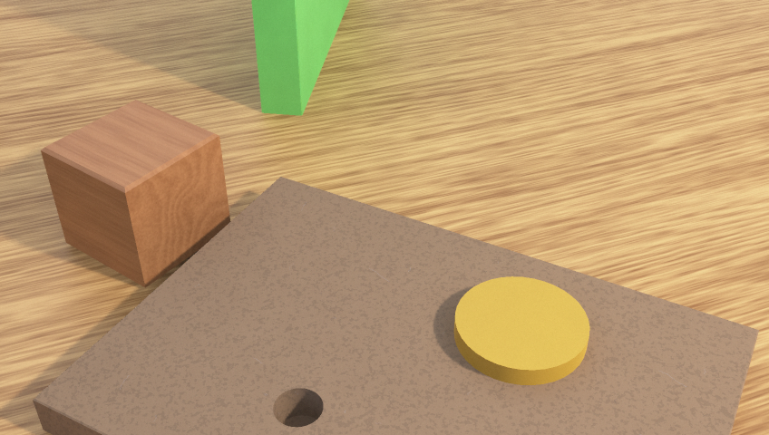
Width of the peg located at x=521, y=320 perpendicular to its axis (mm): 47
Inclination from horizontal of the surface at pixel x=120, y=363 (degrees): 0
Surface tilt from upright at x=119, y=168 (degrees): 90
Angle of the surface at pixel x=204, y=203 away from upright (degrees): 0
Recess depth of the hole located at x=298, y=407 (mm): 14
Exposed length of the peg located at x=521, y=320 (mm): 7
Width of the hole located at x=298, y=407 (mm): 16
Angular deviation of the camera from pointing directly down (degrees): 53
